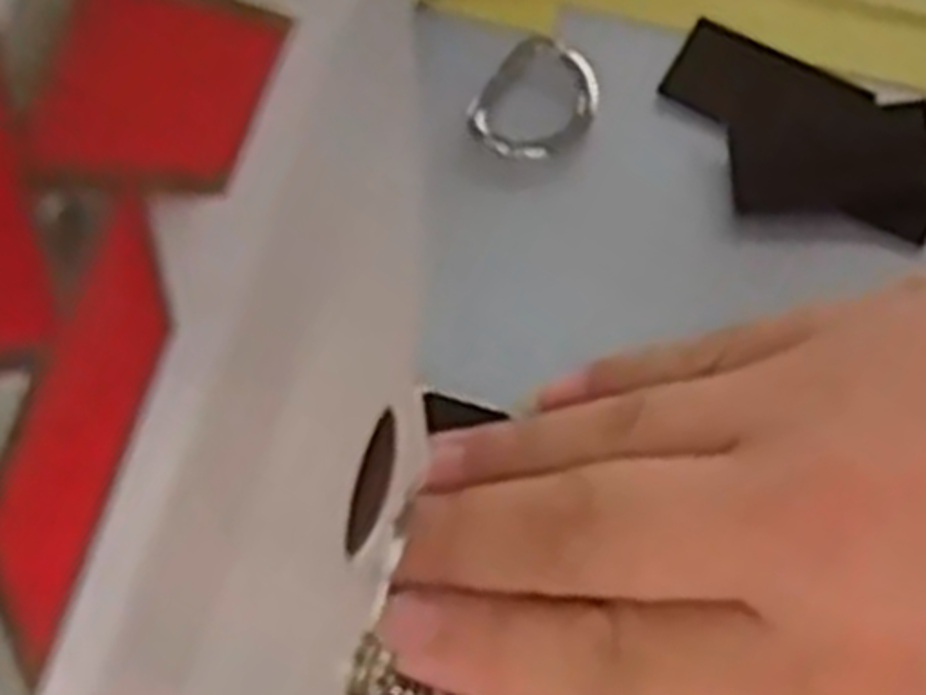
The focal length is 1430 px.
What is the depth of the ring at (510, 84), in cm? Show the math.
Edges: (578, 50), (500, 159)
Actual span ≈ 2.8 cm
Span in the image = √((578 − 500)² + (159 − 50)²) = 134 px
Depth = focal length × actual span / span in the image = 1430 × 2.8 / 134 = 29.9 cm
